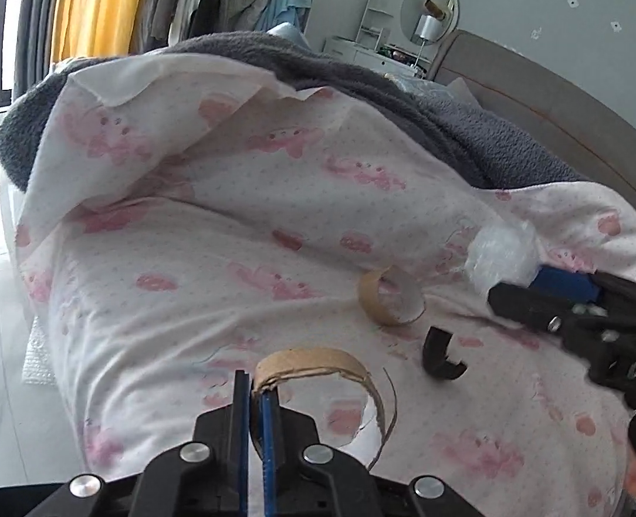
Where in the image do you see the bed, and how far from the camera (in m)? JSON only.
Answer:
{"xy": [199, 266], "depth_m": 0.254}

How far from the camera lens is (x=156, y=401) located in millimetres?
171

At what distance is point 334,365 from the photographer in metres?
0.113

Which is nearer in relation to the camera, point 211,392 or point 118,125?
point 211,392

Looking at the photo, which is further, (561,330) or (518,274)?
(518,274)

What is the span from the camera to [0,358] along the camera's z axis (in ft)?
1.590

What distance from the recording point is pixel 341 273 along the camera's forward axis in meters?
0.319

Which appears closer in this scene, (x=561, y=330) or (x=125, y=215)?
(x=561, y=330)

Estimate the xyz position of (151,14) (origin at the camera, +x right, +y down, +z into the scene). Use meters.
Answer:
(-0.728, -1.213, 1.315)

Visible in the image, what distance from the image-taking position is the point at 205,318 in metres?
0.211

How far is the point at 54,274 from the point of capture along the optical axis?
255 millimetres

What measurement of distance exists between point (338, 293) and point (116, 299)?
0.168 meters

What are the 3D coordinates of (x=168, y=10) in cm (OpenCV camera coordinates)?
(-62.6, -119.3, 129.5)

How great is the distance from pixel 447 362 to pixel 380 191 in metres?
0.156

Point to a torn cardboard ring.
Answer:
[317,366]

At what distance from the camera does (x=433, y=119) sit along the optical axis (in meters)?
0.463

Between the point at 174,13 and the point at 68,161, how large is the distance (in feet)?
5.349

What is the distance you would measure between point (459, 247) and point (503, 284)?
0.179 metres

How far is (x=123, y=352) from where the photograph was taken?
0.186 m
